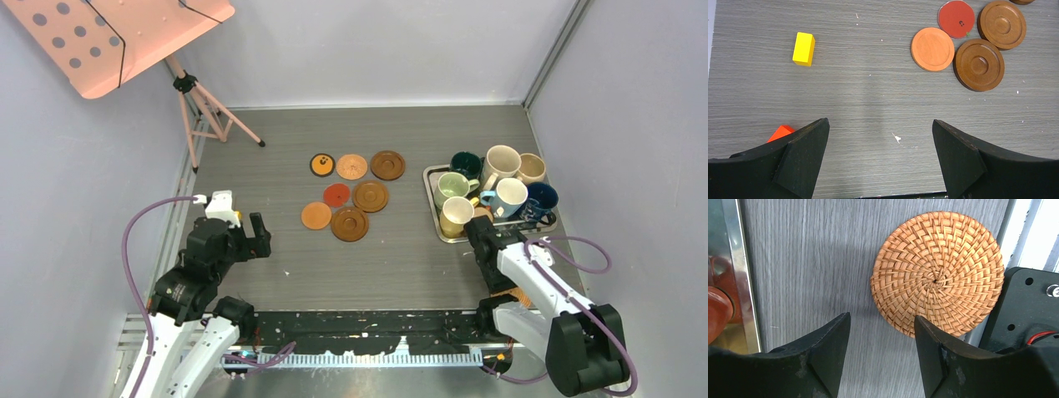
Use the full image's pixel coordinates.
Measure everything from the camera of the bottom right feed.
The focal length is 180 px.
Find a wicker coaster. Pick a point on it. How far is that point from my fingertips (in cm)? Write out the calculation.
Where the fingertips would meet: at (880, 319), depth ≈ 14.9 cm
Wicker coaster: at (938, 273), depth ≈ 14.8 cm
Forward = object depth - fingertip depth = 14.8 - 14.9 = -0.1 cm
Right of the fingertips ≈ 4.7 cm
Down from the fingertips ≈ -3.8 cm
Total distance = √(forward² + right² + down²) = √((-0.1)² + 4.7² + (-3.8)²) = 6.0 cm
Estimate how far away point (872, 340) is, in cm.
17.0
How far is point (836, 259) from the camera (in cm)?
15.1
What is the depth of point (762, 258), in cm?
15.2
